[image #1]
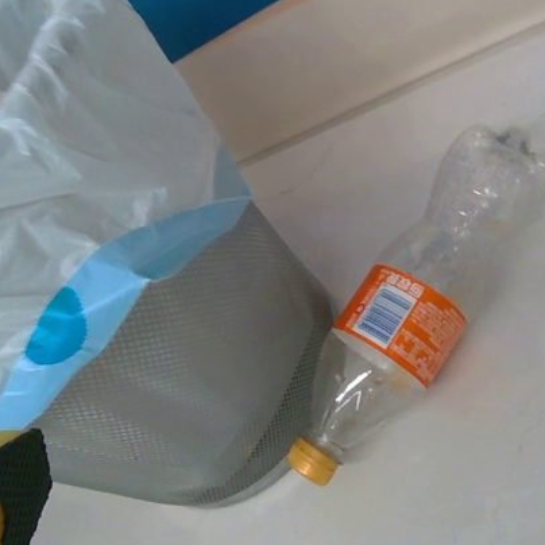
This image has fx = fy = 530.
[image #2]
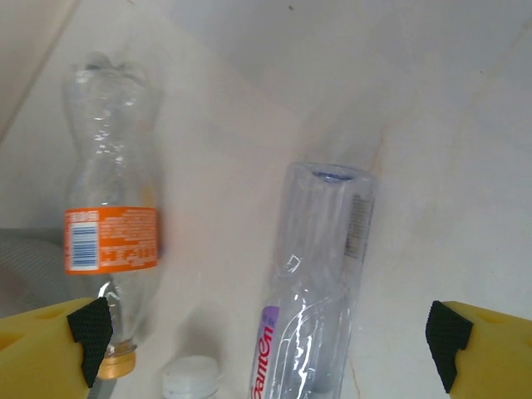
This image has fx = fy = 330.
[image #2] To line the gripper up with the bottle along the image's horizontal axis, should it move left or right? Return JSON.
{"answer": "left"}
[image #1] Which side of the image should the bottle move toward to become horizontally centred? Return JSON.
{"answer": "left"}
